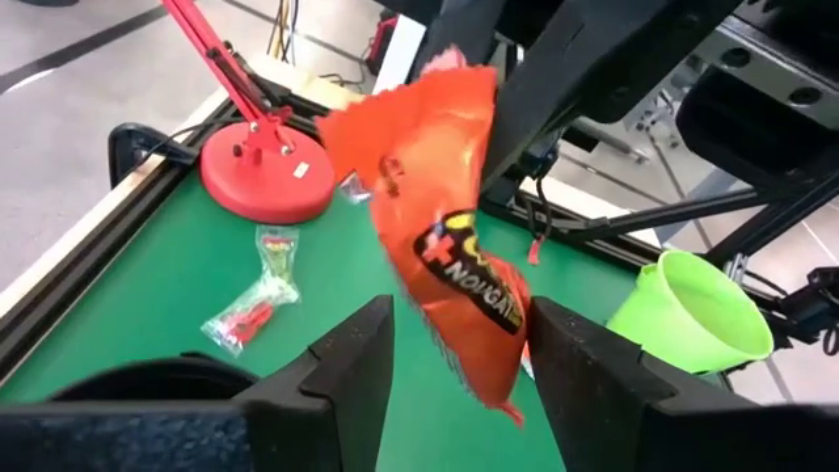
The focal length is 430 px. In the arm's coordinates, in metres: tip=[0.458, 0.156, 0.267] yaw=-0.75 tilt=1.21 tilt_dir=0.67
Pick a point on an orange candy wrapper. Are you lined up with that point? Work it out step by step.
Orange candy wrapper: at (407, 138)
Spot straight below the gripper: below the picture
Offset right in the picture ≈ -0.030 m
Offset up in the picture ≈ -0.002 m
Picture right, in the arm's axes = (cos(yaw), sin(yaw)) = (cos(-0.75), sin(-0.75)) = (0.732, -0.682)
Picture up, in the arm's axes = (-sin(yaw), cos(yaw)) = (0.682, 0.732)
Move = offset right · picture right + offset up · picture up = -0.030 · (0.732, -0.682) + (-0.002) · (0.682, 0.732) = (-0.023, 0.019) m
Goal = tip + move = (0.458, 0.156) + (-0.023, 0.019) = (0.435, 0.175) m
Distance to move = √((-0.023)² + 0.019²) = 0.030 m
Lined up (within 0.02 m)? 0.030 ≥ 0.02, so no
